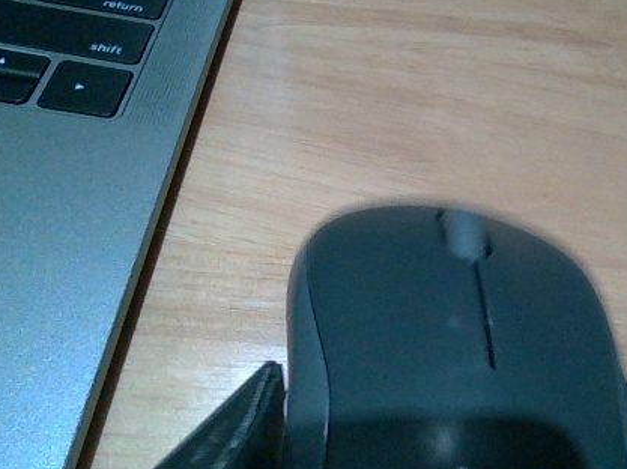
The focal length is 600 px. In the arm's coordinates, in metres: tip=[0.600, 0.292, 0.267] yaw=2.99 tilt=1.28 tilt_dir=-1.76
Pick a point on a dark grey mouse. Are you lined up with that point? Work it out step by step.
Dark grey mouse: pixel (454, 381)
Where the gripper would land if it went straight down: (448, 386)
Gap right in the image ≈ -0.002 m
Gap up in the image ≈ -0.007 m
Image right, in the arm's axes = (cos(yaw), sin(yaw)) = (cos(2.99), sin(2.99)) = (-0.989, 0.151)
Image up, in the arm's axes = (-sin(yaw), cos(yaw)) = (-0.151, -0.989)
Move = gap right * image right + gap up * image up = -0.002 * (-0.989, 0.151) + (-0.007) * (-0.151, -0.989) = (0.003, 0.007) m
Target = tip + move = (0.600, 0.292) + (0.003, 0.007) = (0.603, 0.299) m
Distance to move = sqrt(0.003^2 + 0.007^2) = 0.008 m
Lined up (within 0.02 m)? 0.008 < 0.02, so yes
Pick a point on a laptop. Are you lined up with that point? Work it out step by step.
Laptop: pixel (27, 185)
Where the gripper would land if it went straight down: (448, 386)
Gap right in the image ≈ -0.083 m
Gap up in the image ≈ 0.037 m
Image right, in the arm's axes = (cos(yaw), sin(yaw)) = (cos(2.99), sin(2.99)) = (-0.989, 0.151)
Image up, in the arm's axes = (-sin(yaw), cos(yaw)) = (-0.151, -0.989)
Move = gap right * image right + gap up * image up = -0.083 * (-0.989, 0.151) + 0.037 * (-0.151, -0.989) = (0.077, -0.049) m
Target = tip + move = (0.600, 0.292) + (0.077, -0.049) = (0.677, 0.243) m
Distance to move = sqrt(0.077^2 + (-0.049)^2) = 0.091 m
Lined up (within 0.02 m)? 0.091 >= 0.02, so no
